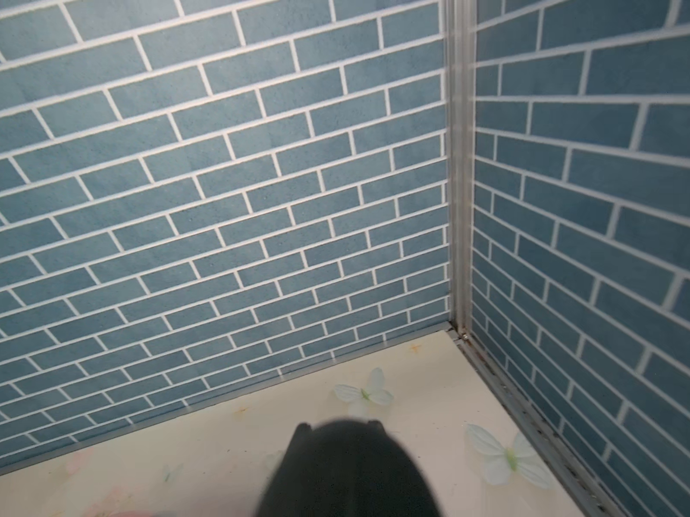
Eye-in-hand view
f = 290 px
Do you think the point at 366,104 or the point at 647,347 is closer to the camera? The point at 647,347
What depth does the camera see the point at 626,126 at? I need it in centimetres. 28.1 cm
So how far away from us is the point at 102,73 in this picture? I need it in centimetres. 37.1 cm
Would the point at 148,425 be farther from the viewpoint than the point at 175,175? Yes
